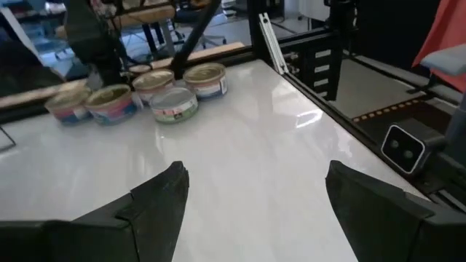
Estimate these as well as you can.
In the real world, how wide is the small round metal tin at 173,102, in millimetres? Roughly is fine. 77
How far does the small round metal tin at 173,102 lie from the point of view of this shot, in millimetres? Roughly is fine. 411
